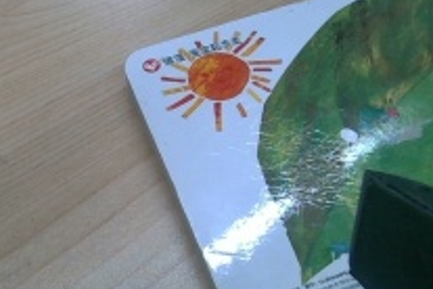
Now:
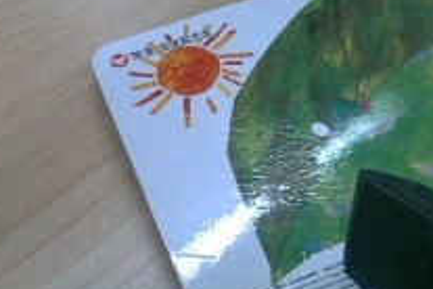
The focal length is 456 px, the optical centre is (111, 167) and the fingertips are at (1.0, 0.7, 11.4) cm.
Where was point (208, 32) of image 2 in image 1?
[237, 39]
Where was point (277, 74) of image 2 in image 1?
[305, 81]
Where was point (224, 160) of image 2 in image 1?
[254, 162]
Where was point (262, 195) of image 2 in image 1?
[291, 197]
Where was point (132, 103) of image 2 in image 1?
[164, 107]
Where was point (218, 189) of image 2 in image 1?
[248, 190]
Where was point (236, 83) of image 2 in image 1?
[266, 89]
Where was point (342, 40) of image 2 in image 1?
[369, 49]
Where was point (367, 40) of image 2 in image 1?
[394, 50]
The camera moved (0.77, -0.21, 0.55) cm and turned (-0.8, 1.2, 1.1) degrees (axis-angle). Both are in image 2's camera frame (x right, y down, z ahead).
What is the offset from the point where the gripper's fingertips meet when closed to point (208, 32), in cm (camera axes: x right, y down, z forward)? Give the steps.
Match in image 1: (237, 39)
Lens distortion: small
With the camera's turn undone = (237, 39) rotated by (0.8, -1.2, -1.1) degrees = (225, 31)
Disparity in x = 225 - 208 = 17 px
Pixels from centre = 225 - 111 = 114 px
Depth = (focal length * move right - pixels from centre * move ahead) / disparity = (456 * 0.77 - 114 * 0.55) / 17 = (351.12 - 62.7) / 17 = 288.42 / 17 = 17.0 cm
Right of the camera = (x - centre x) * depth / focal length = (208 - 111) * 17.0 / 456 = 3.6 cm
Down from the camera = (y - centre y) * depth / focal length = (32 - 167) * 17.0 / 456 = -5.0 cm
From the fingertips = (right, down, depth) - fingertips = (3.6, -5.0, 17.0) - (1.0, 0.7, 11.4) = (2.6, -5.7, 5.6) cm
Between the fingers? no
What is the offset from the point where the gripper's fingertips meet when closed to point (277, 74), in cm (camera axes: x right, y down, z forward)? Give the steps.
Match in image 1: (305, 81)
Lens distortion: small
With the camera's turn undone = (305, 81) rotated by (0.8, -1.2, -1.1) degrees = (293, 72)
Disparity in x = 293 - 277 = 16 px
Pixels from centre = 293 - 111 = 182 px
Depth = (focal length * move right - pixels from centre * move ahead) / disparity = (456 * 0.77 - 182 * 0.55) / 16 = (351.12 - 100.1) / 16 = 251.02 / 16 = 15.7 cm
Right of the camera = (x - centre x) * depth / focal length = (277 - 111) * 15.7 / 456 = 5.7 cm
Down from the camera = (y - centre y) * depth / focal length = (74 - 167) * 15.7 / 456 = -3.2 cm
From the fingertips = (right, down, depth) - fingertips = (5.7, -3.2, 15.7) - (1.0, 0.7, 11.4) = (4.7, -3.9, 4.3) cm
Between the fingers? no
